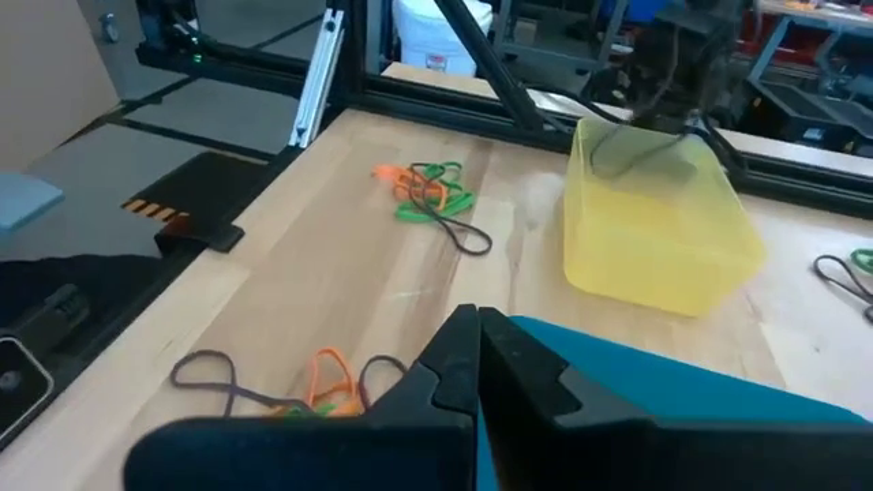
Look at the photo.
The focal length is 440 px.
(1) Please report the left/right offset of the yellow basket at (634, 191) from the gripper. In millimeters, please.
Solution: 191 millimeters to the right.
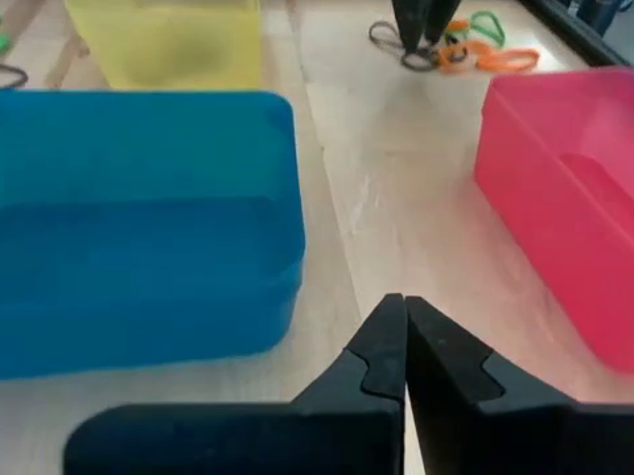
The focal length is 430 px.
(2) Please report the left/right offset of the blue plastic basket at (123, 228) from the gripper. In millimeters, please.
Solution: 148 millimeters to the left.
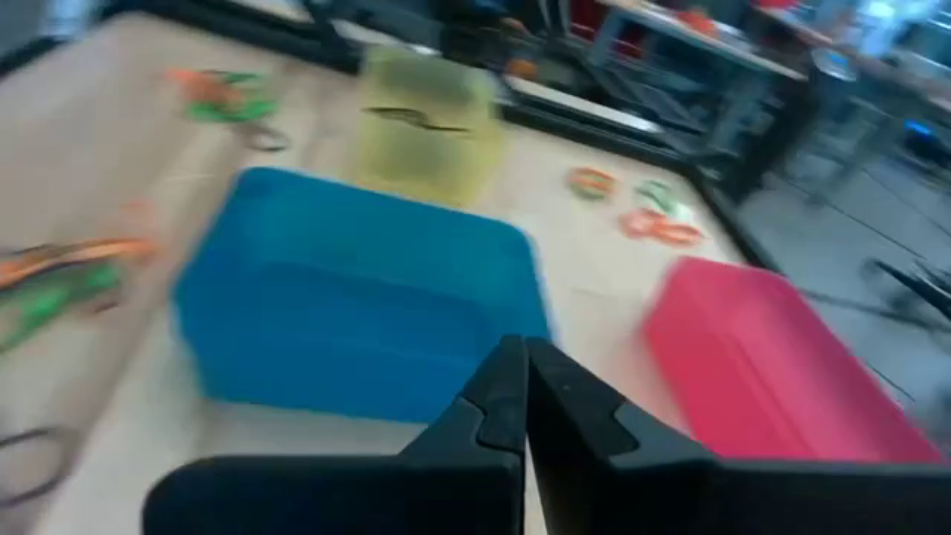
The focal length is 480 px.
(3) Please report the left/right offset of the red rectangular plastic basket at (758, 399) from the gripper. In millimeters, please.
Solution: 157 millimeters to the right.
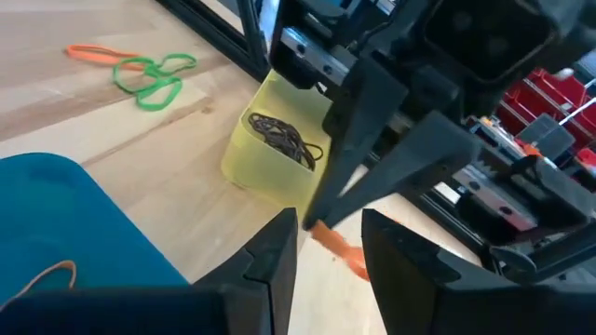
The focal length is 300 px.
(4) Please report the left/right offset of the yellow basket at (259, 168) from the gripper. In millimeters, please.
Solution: 50 millimeters to the left.
